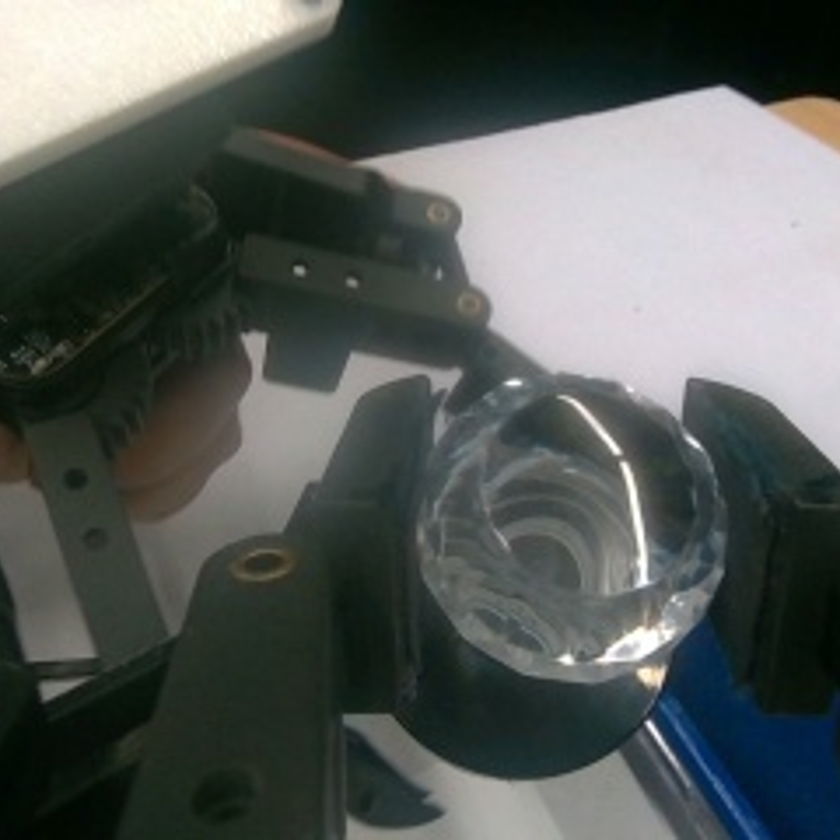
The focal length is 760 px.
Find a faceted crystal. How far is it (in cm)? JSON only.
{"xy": [572, 505], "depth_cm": 8.8}
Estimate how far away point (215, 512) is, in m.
0.26
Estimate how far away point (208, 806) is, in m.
0.05
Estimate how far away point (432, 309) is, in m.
0.15
